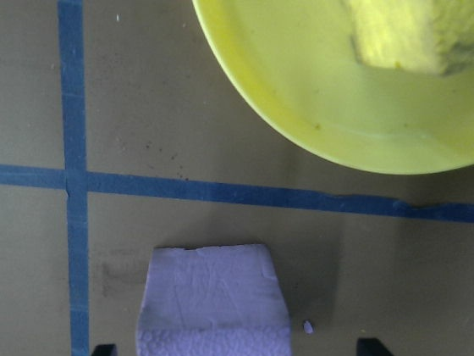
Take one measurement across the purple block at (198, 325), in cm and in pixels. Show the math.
Physical size: about 5.6 cm
Opposite edges: (137, 325), (290, 325)
Size in pixels = 290 - 137 = 153 px
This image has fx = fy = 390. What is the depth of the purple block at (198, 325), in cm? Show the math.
Depth = focal length * physical size / size in pixels = 390 * 5.6 / 153 = 14.3 cm
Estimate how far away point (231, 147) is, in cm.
18.0
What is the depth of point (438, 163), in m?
0.162
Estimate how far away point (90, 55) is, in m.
0.164
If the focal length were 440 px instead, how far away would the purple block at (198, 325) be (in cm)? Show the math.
Depth = focal length * physical size / size in pixels = 440 * 5.6 / 153 = 16.1 cm
